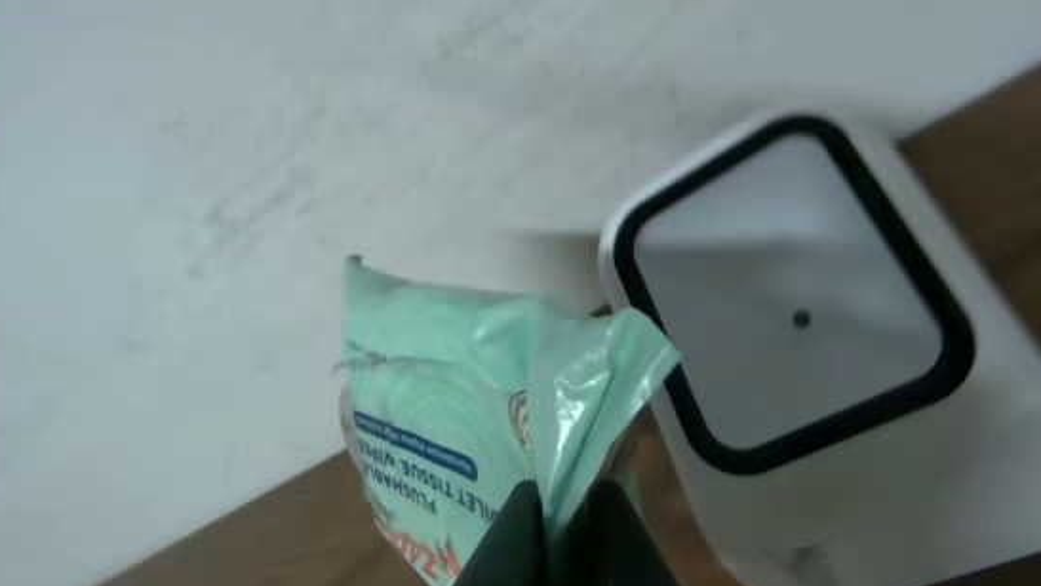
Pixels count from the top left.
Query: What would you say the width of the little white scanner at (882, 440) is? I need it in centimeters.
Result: about 8.5 cm
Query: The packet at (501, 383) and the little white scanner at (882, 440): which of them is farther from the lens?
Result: the little white scanner
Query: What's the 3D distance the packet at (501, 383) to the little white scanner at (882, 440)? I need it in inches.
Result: about 3.6 in
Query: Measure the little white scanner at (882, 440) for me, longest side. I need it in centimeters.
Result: about 13.5 cm
